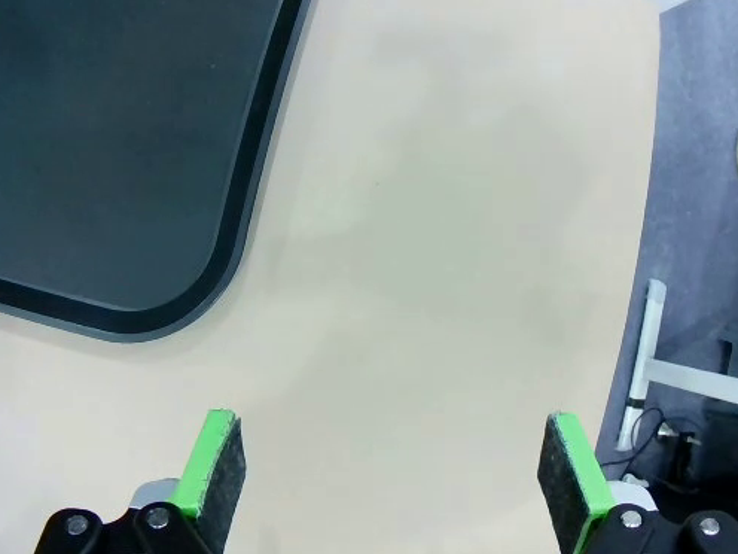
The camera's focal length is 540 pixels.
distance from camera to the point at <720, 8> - 137.6 cm
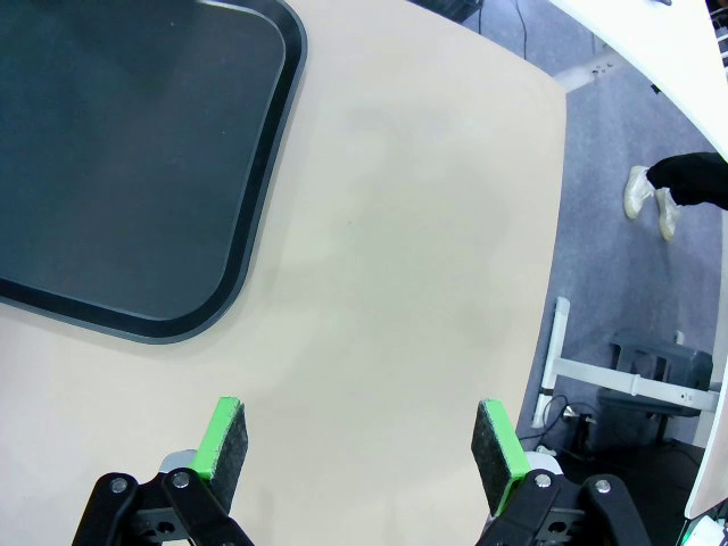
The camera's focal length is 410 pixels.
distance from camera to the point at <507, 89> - 33.2 cm
